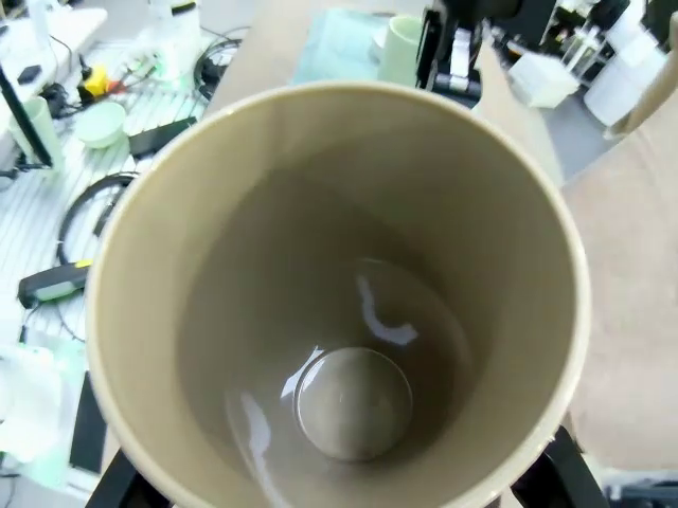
Say which is more distant from the camera: pixel [216, 192] or pixel [31, 362]. Reply in plain English.
=> Probably pixel [31, 362].
Say which is more distant from the camera: pixel [279, 176] or pixel [59, 262]. Reply in plain English.
=> Probably pixel [59, 262].
Say which is more distant from the camera: pixel [96, 201] or pixel [375, 176]. Reply in plain English.
=> Probably pixel [96, 201].
Give the depth of pixel [602, 145] relative to the camera. Give it in meters. Reply in plain English.
=> I'd estimate 2.263 m.
